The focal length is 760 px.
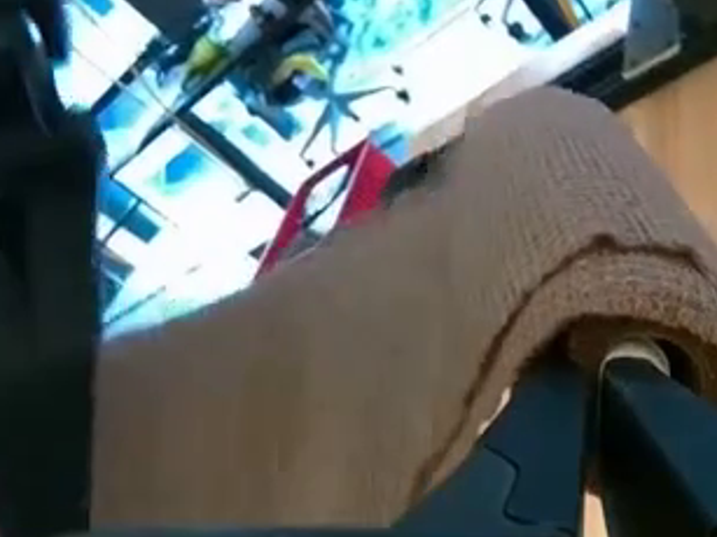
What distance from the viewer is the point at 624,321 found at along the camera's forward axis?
0.318 ft

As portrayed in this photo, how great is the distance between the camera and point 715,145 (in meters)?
0.466

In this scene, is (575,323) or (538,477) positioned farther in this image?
(575,323)

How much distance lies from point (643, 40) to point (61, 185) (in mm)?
535

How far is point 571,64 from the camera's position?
68.3 centimetres

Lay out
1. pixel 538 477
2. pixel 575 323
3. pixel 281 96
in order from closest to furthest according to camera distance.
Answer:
pixel 538 477 → pixel 575 323 → pixel 281 96

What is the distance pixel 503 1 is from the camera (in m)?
3.207

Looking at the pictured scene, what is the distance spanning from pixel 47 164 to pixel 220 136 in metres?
3.037

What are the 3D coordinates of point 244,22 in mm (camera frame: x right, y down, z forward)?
(-343, -772, 2472)

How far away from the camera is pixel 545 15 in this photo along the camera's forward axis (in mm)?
2248

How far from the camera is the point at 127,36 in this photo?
391.3 cm

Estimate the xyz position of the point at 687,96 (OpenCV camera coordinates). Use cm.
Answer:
(24.3, -12.8, 52.5)

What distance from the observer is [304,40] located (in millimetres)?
3442

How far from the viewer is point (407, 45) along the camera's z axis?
11.319 feet

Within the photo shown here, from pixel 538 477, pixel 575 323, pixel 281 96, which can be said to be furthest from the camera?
pixel 281 96

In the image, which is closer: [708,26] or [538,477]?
[538,477]

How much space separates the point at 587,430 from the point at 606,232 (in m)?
0.043

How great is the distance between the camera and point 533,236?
0.117 meters

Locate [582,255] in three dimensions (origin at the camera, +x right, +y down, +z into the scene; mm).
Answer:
(33, -2, 107)

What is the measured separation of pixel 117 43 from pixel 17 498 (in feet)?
13.454

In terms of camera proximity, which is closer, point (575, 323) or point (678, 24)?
point (575, 323)

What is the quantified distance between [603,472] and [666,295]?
2.6 centimetres
